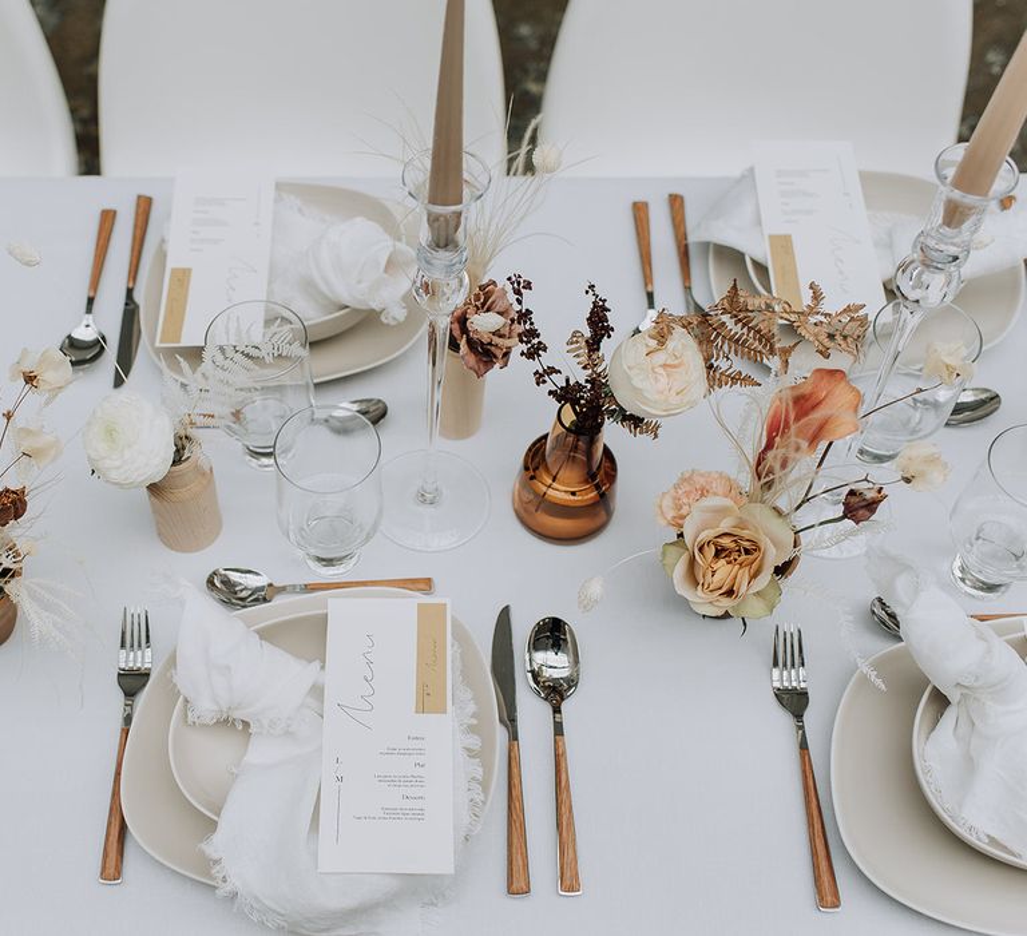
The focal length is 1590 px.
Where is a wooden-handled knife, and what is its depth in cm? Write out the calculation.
Location: (514, 752)
Edge pixels: (503, 610), (522, 893)
Apparent span = sqrt((522 - 503)**2 + (893 - 610)**2) = 284 px
Actual span ~ 20.7 cm
Distance = focal length * actual span / apparent span = 1590 * 20.7 / 284 = 115.9 cm
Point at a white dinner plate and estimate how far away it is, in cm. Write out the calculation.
Location: (157, 712)
Edge pixels: (122, 794), (467, 631)
Apparent span = sqrt((467 - 122)**2 + (794 - 631)**2) = 382 px
Actual span ~ 26.8 cm
Distance = focal length * actual span / apparent span = 1590 * 26.8 / 382 = 111.5 cm
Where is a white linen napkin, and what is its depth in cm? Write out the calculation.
Location: (290, 785)
Edge pixels: (186, 593), (397, 935)
Apparent span = sqrt((397 - 186)**2 + (935 - 593)**2) = 402 px
Actual span ~ 27.4 cm
Distance = focal length * actual span / apparent span = 1590 * 27.4 / 402 = 108.4 cm
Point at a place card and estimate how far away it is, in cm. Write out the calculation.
Location: (387, 737)
Edge pixels: (387, 871), (389, 598)
Apparent span = sqrt((389 - 387)**2 + (871 - 598)**2) = 273 px
Actual span ~ 18.8 cm
Distance = focal length * actual span / apparent span = 1590 * 18.8 / 273 = 109.5 cm
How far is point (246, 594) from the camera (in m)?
1.206
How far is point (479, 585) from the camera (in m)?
1.238
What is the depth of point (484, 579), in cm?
124.2
